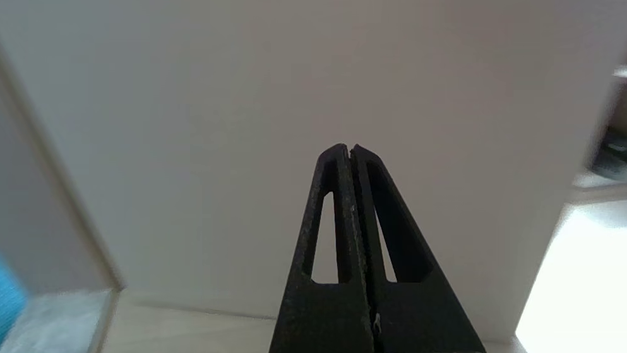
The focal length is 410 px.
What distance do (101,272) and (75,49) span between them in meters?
0.594

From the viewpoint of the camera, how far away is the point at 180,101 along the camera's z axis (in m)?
0.669

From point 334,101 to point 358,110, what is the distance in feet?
0.126

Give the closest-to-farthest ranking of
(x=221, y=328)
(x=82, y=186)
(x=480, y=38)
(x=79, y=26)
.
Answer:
(x=480, y=38)
(x=79, y=26)
(x=82, y=186)
(x=221, y=328)

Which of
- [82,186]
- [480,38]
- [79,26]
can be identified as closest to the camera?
[480,38]

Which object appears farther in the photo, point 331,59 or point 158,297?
point 158,297

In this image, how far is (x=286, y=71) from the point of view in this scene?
60.6cm

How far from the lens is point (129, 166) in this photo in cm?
77.3

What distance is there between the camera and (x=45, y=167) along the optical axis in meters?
0.817

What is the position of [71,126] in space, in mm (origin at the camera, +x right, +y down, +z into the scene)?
(-436, -90, 738)

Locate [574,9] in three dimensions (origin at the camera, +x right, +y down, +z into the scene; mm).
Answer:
(316, -201, 496)

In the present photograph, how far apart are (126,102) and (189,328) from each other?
569 millimetres

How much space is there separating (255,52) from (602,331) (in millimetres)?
963

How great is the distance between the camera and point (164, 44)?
61.3 cm

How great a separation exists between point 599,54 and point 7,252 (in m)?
1.225

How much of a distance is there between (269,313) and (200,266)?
0.655ft

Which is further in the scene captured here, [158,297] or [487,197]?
[158,297]

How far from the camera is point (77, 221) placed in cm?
90.9

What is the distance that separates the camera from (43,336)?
37.97 inches

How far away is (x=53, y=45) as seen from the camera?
648 millimetres

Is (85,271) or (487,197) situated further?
(85,271)

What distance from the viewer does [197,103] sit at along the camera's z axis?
664 millimetres

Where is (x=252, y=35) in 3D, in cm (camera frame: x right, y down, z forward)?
(-8.6, -19.8, 58.1)
